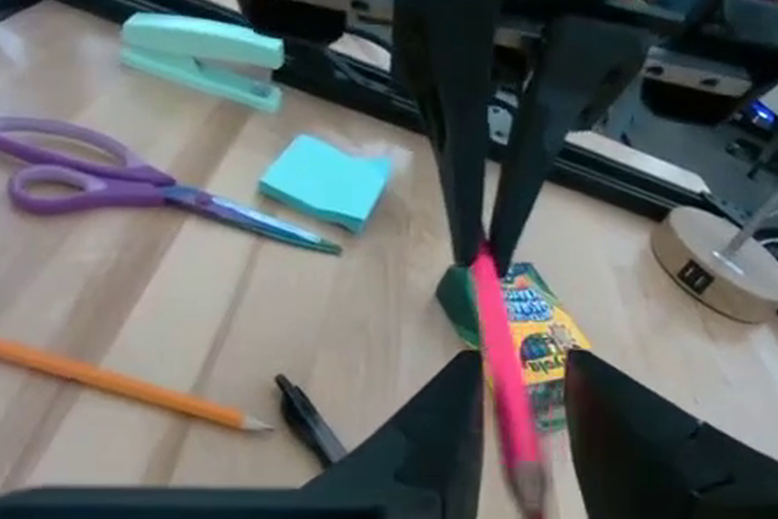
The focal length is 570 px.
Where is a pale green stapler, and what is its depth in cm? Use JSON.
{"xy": [176, 48], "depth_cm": 43.4}
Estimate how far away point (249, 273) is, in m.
0.332
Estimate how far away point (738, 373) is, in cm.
46.3
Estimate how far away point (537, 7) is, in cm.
18.3
